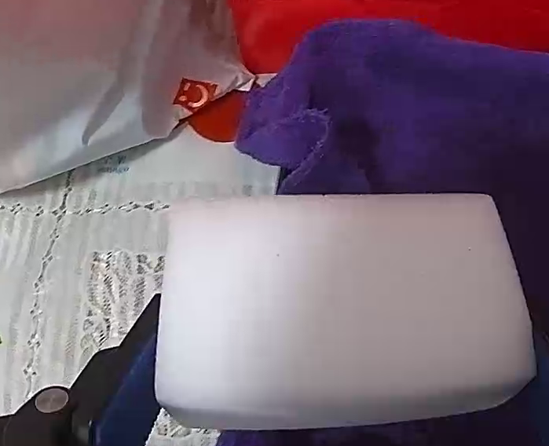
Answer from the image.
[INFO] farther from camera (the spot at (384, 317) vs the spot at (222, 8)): The spot at (222, 8)
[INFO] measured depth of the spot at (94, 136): 8in
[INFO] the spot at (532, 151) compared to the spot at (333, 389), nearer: The spot at (333, 389)
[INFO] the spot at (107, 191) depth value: 9in
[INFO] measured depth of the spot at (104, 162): 9in
